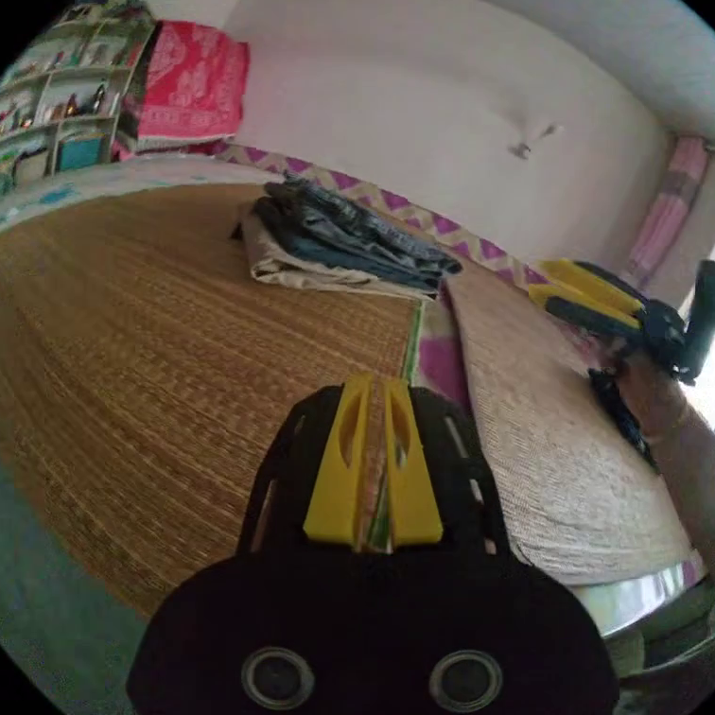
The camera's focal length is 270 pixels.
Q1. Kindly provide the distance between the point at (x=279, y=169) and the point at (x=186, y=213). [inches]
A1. 62.1 inches

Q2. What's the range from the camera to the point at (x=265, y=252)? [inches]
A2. 15.8 inches

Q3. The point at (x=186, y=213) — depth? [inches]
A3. 22.5 inches

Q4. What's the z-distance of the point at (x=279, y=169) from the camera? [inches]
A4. 68.4 inches

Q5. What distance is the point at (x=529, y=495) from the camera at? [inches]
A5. 10.8 inches

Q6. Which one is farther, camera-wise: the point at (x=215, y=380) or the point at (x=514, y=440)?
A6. the point at (x=514, y=440)

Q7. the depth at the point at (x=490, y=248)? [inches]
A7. 70.0 inches

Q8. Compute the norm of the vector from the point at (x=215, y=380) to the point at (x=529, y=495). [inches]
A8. 15.7 inches

